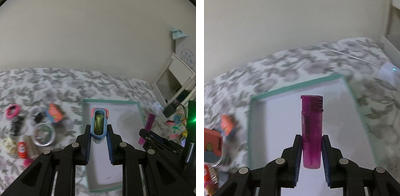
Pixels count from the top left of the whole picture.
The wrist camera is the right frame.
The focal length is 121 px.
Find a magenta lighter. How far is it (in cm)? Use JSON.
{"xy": [311, 125], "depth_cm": 11.2}
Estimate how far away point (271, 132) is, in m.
0.251
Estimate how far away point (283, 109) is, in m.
0.275
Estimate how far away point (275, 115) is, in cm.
27.1
